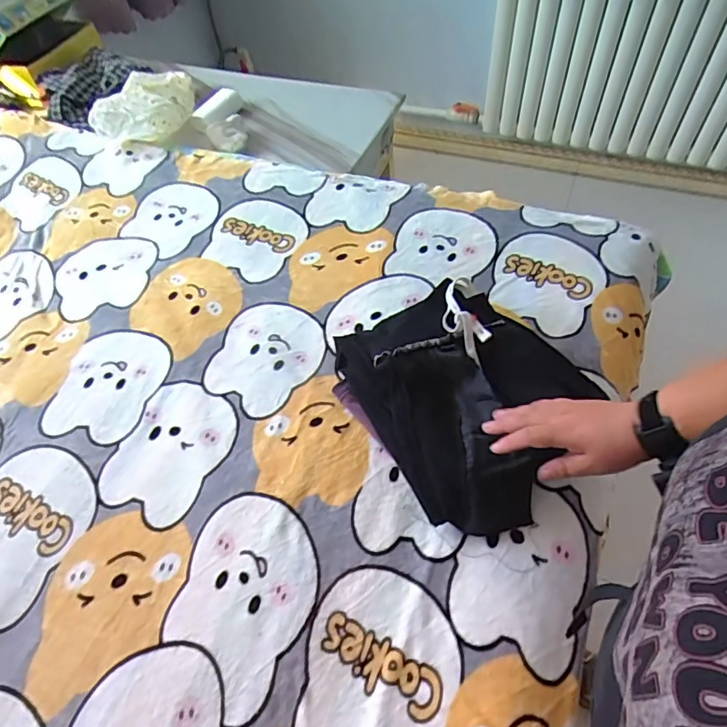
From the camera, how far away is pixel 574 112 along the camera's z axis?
6.730ft

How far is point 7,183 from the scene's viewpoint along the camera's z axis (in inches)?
46.14

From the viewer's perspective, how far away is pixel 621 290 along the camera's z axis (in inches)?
33.74

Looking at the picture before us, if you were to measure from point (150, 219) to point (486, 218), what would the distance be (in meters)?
0.682

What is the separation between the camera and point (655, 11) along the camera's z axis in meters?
1.571

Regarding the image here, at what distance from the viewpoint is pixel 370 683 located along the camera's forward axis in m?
0.571

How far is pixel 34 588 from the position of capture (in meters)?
0.656

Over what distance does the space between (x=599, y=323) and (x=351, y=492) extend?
19.09 inches

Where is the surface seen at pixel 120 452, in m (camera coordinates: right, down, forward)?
(-0.363, 0.133, 0.763)

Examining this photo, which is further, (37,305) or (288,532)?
(37,305)

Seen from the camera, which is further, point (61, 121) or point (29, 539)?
point (61, 121)

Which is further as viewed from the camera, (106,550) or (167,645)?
(106,550)

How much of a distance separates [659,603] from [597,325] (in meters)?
0.644

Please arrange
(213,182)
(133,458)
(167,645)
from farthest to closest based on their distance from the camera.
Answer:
(213,182)
(133,458)
(167,645)

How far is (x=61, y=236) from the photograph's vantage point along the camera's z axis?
1046mm

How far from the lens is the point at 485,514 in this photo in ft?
2.065

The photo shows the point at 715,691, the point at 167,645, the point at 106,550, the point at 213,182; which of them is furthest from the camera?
the point at 213,182

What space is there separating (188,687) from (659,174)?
2.320 metres

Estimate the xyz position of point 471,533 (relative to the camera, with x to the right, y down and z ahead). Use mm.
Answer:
(135, 212, 637)

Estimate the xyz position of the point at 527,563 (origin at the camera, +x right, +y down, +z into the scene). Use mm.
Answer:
(200, 244, 622)

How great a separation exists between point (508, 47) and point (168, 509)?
216.4 cm

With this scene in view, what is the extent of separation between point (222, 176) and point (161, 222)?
0.550ft

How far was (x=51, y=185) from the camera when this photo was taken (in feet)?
3.765
